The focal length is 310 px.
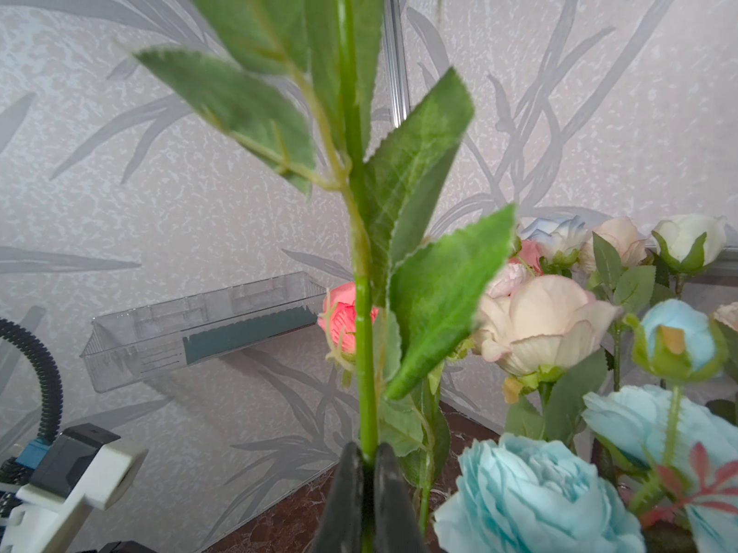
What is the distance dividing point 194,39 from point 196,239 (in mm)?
310

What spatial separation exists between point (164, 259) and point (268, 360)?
0.263 meters

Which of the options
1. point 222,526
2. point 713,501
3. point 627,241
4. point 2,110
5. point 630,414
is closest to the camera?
point 713,501

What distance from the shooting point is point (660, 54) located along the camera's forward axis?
0.395 meters

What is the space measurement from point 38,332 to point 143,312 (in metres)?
0.129

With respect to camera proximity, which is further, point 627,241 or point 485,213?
point 485,213

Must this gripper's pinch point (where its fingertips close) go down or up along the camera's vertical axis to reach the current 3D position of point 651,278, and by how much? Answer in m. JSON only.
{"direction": "up", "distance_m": 0.049}

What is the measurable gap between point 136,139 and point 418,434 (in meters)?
0.575

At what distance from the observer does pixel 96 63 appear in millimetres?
451

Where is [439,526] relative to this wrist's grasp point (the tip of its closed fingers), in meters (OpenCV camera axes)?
(0.034, 0.052, 0.043)

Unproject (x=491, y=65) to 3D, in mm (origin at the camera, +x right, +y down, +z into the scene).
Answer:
(218, -354, 564)

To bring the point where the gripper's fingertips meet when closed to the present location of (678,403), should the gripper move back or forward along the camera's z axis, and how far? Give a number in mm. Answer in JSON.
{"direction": "forward", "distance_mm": 34}

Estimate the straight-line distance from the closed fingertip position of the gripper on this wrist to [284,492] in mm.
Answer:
736

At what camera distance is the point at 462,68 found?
0.611m

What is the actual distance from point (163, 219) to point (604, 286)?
2.088ft

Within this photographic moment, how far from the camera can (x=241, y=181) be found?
0.577 m

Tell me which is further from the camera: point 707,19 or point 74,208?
point 74,208

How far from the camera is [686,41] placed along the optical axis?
377 millimetres

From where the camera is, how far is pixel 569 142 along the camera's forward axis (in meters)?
0.496

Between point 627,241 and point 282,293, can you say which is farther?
point 282,293

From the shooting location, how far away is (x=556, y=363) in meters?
0.171

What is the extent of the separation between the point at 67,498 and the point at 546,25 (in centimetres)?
72.7

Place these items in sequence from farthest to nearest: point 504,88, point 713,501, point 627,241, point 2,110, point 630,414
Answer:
point 504,88
point 2,110
point 627,241
point 630,414
point 713,501

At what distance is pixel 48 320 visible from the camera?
17.80 inches

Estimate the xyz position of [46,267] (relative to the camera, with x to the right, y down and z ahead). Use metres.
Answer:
(-0.470, -0.013, 0.445)

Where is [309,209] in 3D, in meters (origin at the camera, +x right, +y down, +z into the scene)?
(-0.126, -0.131, 0.657)

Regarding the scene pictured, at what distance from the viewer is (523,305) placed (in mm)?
187
